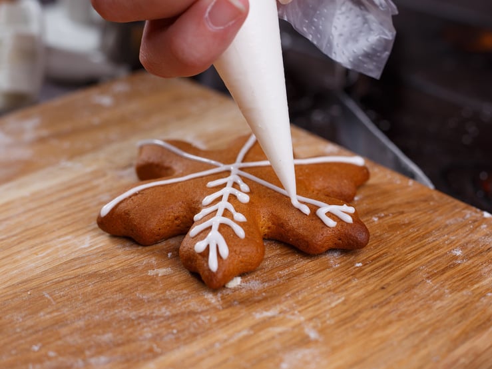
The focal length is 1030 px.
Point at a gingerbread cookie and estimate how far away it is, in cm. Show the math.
Pixel: (235, 206)
Endpoints: (107, 204), (355, 210)
Span in the image = sqrt((355 - 107)^2 + (210 - 204)^2) = 248 px
Actual span: about 9.0 cm
Distance = focal length * actual span / span in the image = 1030 * 9.0 / 248 = 37.4 cm
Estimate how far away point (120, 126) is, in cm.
46.9
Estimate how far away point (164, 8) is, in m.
0.327
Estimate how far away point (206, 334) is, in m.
0.330
